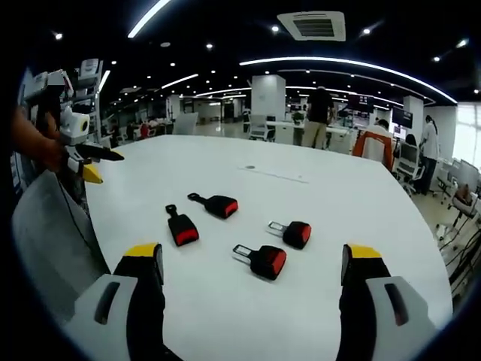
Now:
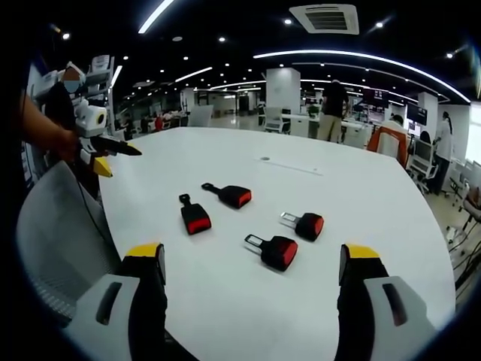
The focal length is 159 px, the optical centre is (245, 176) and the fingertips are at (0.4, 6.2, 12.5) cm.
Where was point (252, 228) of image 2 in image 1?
[240, 238]
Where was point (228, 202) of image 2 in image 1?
[215, 212]
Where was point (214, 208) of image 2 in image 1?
[201, 219]
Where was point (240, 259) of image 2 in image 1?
[229, 270]
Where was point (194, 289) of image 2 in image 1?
[186, 300]
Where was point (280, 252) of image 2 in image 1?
[269, 261]
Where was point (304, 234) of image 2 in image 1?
[292, 242]
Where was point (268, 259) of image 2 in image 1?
[257, 268]
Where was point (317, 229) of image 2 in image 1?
[305, 237]
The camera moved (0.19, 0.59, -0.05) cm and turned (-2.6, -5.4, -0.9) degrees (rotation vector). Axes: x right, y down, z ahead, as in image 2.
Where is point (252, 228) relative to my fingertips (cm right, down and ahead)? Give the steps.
Match in image 1: (240, 238)
Lens distortion: small
Corrected for the turn = (240, 238) rotated by (2.6, 5.4, 0.9) degrees = (254, 230)
Disparity in x = 254 - 252 = 2 px, too small to triangulate
Estimated depth ≈ 30.9 cm
Right of the camera ≈ 1.4 cm
Down from the camera ≈ 10.5 cm
Offset = (right, down, depth) - fingertips = (1.4, 10.5, 30.9) - (0.4, 6.2, 12.5) = (1.0, 4.3, 18.4) cm
If I closed now, would that point be between the fingertips? no
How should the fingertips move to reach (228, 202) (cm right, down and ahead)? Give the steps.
Match in image 1: (215, 212)
Lens distortion: small
Corrected for the turn = (215, 212) rotated by (2.6, 5.4, 0.9) degrees = (230, 204)
Disparity in x = 230 - 228 = 2 px, too small to triangulate
Estimated depth ≈ 37.1 cm
Right of the camera = (x - centre x) · depth / focal length = (228 - 245) · 37.1 / 159 = -4.0 cm
Down from the camera = (y - centre y) · depth / focal length = (202 - 176) · 37.1 / 159 = 6.1 cm
Offset = (right, down, depth) - fingertips = (-4.0, 6.1, 37.1) - (0.4, 6.2, 12.5) = (-4.4, -0.1, 24.6) cm
If I closed now, would that point be between the fingertips? no
